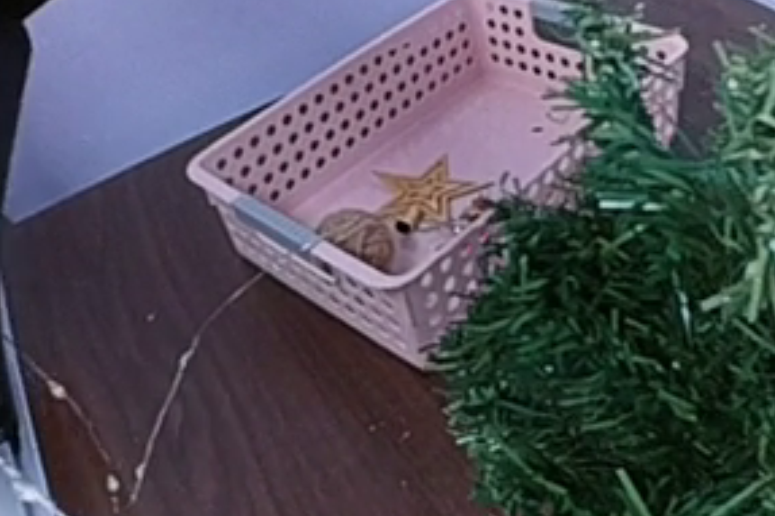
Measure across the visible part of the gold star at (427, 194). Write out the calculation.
Physical size: about 6.7 cm
Opposite edges: (388, 203), (481, 183)
Apparent size = sqrt((481 - 388)^2 + (203 - 183)^2) = 95 px
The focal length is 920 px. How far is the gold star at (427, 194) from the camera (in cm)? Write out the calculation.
Depth = focal length * physical size / apparent size = 920 * 6.7 / 95 = 64.9 cm
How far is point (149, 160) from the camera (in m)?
0.755
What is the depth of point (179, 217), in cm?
68.3
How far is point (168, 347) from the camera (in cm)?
58.0
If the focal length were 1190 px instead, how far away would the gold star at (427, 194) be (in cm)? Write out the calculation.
Depth = focal length * physical size / apparent size = 1190 * 6.7 / 95 = 83.9 cm
